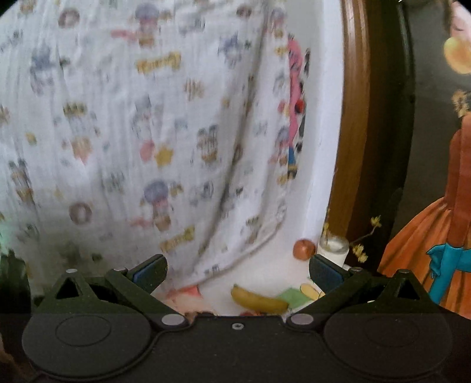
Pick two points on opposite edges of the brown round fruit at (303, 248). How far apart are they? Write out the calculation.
Real size ≈ 6.3 cm
Endpoints: (300, 260), (307, 239)
Size in the image = sqrt((307 - 300)^2 + (260 - 239)^2) = 22 px
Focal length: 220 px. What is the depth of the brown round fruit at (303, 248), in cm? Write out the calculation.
Distance from the camera = focal length * real size / size in the image = 220 * 6.3 / 22 = 63.0 cm
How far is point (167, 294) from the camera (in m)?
0.409
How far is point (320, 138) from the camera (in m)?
0.590
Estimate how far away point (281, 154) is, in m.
0.477
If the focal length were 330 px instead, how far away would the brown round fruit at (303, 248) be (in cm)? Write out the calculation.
Distance from the camera = focal length * real size / size in the image = 330 * 6.3 / 22 = 94.5 cm
